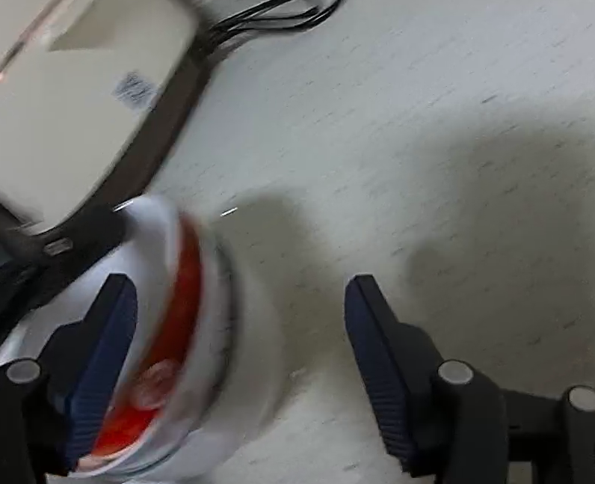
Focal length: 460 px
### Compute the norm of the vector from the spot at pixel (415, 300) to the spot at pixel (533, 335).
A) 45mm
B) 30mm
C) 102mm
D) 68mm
A

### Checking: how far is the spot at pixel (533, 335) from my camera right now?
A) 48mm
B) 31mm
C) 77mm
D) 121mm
D

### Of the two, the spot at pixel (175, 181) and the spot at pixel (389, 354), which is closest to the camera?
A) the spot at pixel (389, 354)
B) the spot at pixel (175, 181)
A

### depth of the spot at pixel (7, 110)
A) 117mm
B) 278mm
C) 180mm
B

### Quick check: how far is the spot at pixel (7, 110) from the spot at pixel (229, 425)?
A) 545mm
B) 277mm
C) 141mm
B

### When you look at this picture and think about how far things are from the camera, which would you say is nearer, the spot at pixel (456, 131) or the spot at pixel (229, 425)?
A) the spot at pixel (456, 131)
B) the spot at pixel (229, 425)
B

